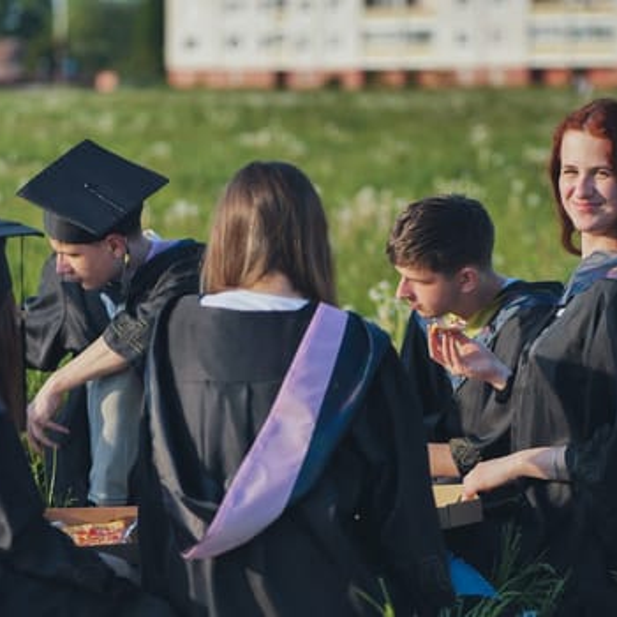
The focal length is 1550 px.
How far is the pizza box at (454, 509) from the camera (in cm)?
524.6
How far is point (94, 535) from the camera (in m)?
5.21
